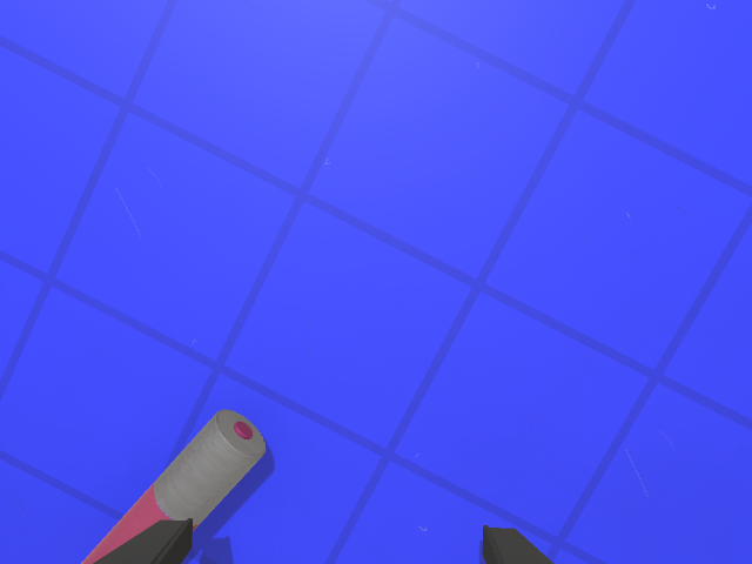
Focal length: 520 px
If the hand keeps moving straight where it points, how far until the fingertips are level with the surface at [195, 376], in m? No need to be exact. That'd be 0.02 m.
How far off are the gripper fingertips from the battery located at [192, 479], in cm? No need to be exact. About 4 cm straight-line.
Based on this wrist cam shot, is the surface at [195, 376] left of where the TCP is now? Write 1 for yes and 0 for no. 1
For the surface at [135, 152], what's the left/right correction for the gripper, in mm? Something like 61 mm left.
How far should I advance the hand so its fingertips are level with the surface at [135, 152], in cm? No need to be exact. Something like 2 cm.
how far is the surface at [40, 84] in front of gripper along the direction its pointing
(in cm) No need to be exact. It's 2 cm.
